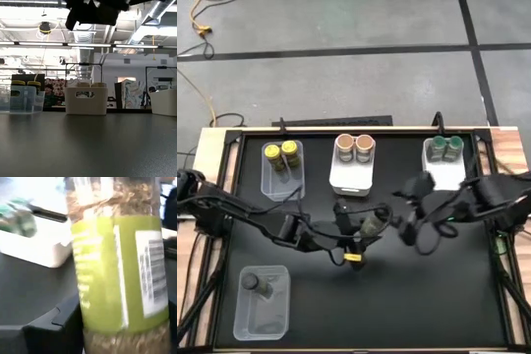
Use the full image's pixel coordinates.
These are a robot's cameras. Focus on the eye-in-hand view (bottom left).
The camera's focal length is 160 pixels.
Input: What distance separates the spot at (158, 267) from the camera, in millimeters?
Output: Close to 69 millimeters.
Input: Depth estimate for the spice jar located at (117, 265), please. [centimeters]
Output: It's 6.5 centimeters away.
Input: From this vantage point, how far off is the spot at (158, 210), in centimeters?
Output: Around 7.2 centimeters.
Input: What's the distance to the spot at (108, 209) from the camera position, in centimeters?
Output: It's roughly 6.5 centimeters from the lens.
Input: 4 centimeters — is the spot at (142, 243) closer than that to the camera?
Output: No
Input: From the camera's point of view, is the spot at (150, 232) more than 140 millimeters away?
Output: No
